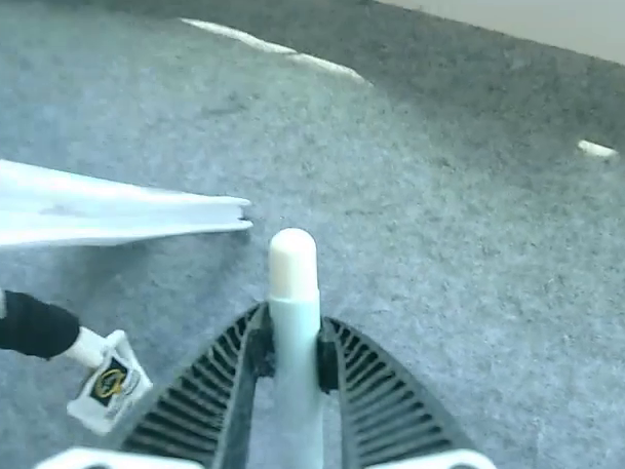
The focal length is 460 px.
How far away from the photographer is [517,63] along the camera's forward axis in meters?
0.375

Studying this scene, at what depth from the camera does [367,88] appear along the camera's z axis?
0.376 metres

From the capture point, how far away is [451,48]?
389mm

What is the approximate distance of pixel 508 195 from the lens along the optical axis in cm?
31.6

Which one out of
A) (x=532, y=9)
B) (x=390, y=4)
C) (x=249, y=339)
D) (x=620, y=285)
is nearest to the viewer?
(x=249, y=339)

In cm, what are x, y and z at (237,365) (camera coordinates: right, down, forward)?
(-1.7, 3.0, 10.5)

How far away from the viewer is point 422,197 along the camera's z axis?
1.052ft

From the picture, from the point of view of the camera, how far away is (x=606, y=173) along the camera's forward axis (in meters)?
0.316

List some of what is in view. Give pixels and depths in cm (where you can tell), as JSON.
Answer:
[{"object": "small tag", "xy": [110, 382]}, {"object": "smooth white plastic pen", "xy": [293, 271], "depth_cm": 12.1}]

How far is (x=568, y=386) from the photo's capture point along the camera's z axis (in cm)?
25.0

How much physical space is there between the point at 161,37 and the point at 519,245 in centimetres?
35.1

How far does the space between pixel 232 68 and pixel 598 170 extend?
296 mm

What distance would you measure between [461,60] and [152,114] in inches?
10.12

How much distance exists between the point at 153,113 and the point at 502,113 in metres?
0.275

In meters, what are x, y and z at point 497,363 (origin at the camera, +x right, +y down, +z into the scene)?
(0.105, 0.073, 0.260)

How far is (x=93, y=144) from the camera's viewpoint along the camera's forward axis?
36.9 centimetres

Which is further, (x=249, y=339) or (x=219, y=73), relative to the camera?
(x=219, y=73)

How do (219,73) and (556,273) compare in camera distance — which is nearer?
(556,273)
